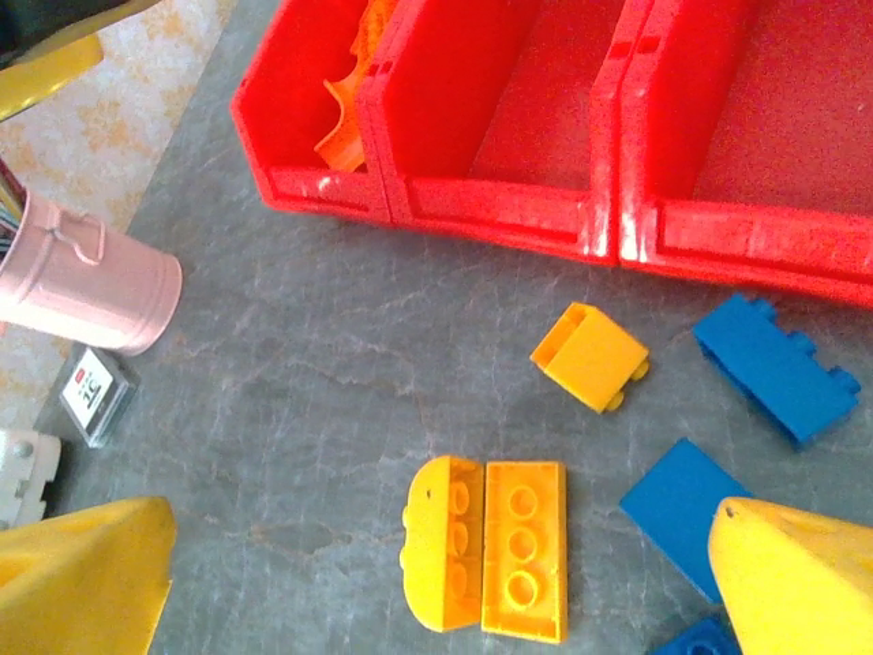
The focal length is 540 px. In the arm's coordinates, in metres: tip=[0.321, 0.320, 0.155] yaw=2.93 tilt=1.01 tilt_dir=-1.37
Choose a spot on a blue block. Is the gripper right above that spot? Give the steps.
Blue block: pixel (674, 501)
Where the gripper would land: (640, 545)
Error right in the picture ≈ 0.021 m
Error up in the picture ≈ 0.012 m
Picture right, in the arm's axes = (cos(yaw), sin(yaw)) = (cos(2.93), sin(2.93)) = (-0.978, 0.210)
Picture up, in the arm's axes = (-sin(yaw), cos(yaw)) = (-0.210, -0.978)
Move = error right * picture right + error up * picture up = 0.021 * (-0.978, 0.210) + 0.012 * (-0.210, -0.978) = (-0.023, -0.007) m
Target = tip + move = (0.321, 0.320) + (-0.023, -0.007) = (0.298, 0.313) m
Distance to move = sqrt((-0.023)^2 + (-0.007)^2) = 0.024 m
Lined up (within 0.02 m)? 0.024 >= 0.02, so no
